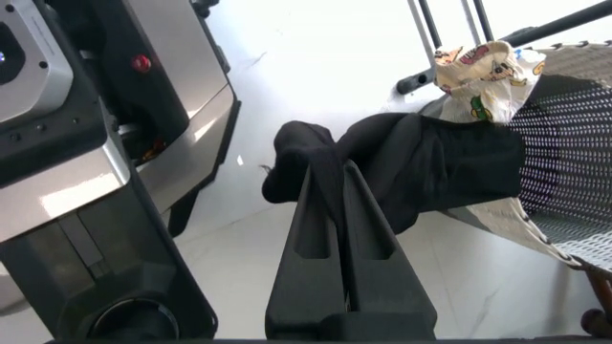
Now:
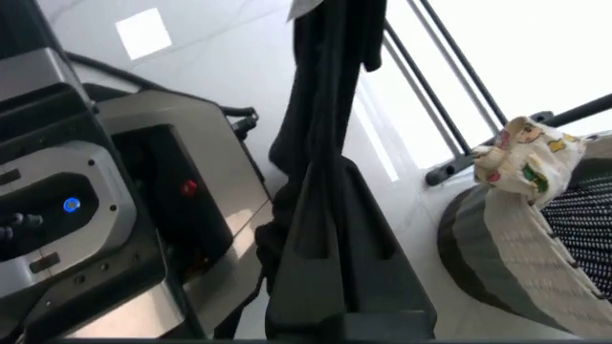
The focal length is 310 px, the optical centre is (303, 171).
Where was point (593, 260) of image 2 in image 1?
[531, 177]
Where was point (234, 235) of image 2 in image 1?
[191, 118]
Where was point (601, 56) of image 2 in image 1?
out of view
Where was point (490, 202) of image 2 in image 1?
[447, 107]
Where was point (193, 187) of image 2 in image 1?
[146, 64]
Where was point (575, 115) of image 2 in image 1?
[558, 26]
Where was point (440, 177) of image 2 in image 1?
[411, 85]
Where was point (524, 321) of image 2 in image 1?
[460, 225]
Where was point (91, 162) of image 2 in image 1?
[10, 8]
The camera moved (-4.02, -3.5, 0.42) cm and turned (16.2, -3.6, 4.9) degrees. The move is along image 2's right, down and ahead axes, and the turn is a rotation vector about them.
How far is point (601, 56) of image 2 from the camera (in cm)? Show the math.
In image 1: out of view, so can't triangulate
Estimated depth ~ 93.1 cm
